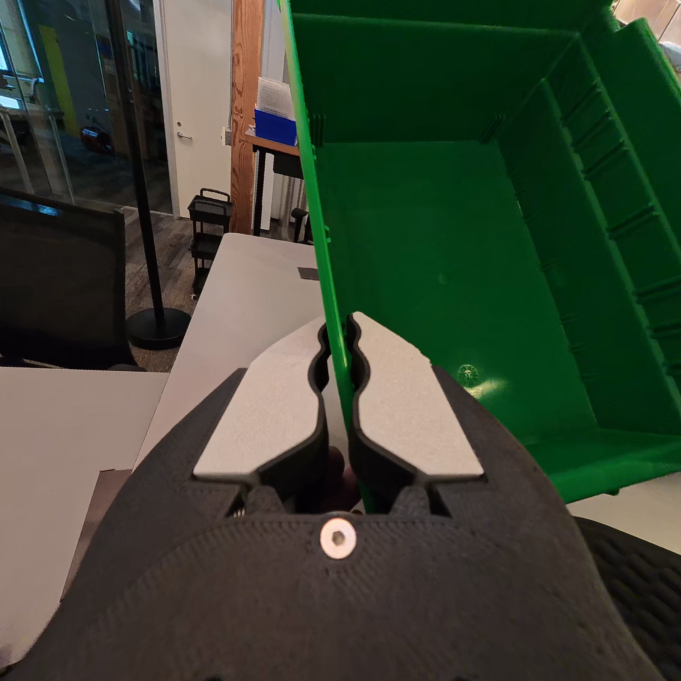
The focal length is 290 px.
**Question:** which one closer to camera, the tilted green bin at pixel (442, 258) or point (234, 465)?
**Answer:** point (234, 465)

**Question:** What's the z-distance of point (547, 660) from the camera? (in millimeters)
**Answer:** 37 mm

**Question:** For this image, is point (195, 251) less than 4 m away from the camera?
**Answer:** yes

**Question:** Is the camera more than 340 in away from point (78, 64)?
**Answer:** no

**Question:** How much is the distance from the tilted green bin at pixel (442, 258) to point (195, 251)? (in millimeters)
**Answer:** 2202 mm

